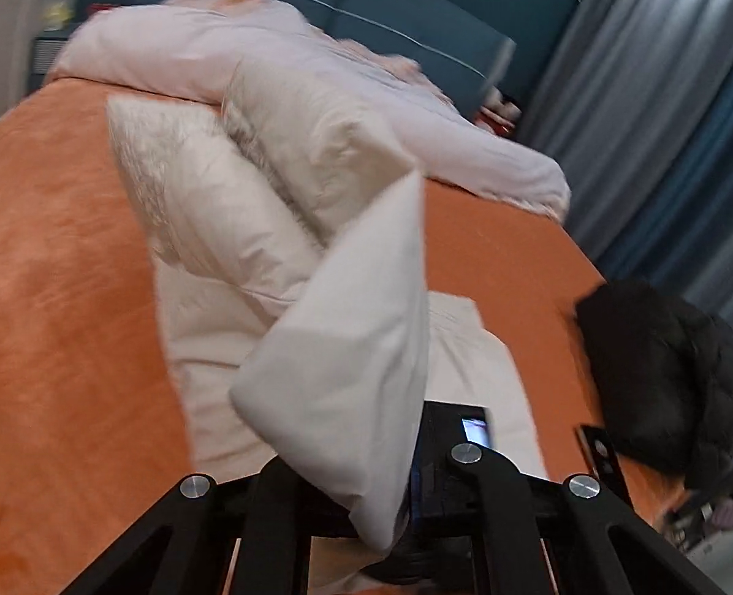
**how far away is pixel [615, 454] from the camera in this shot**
Approx. 463 mm

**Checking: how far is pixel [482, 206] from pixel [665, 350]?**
Approx. 672 mm

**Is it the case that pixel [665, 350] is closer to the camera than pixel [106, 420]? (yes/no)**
No

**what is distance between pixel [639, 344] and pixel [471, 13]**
Approx. 1865 mm

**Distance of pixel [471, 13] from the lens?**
Approx. 1524 mm

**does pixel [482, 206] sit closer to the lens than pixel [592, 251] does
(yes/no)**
Yes

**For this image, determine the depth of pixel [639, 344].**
Approx. 537 mm

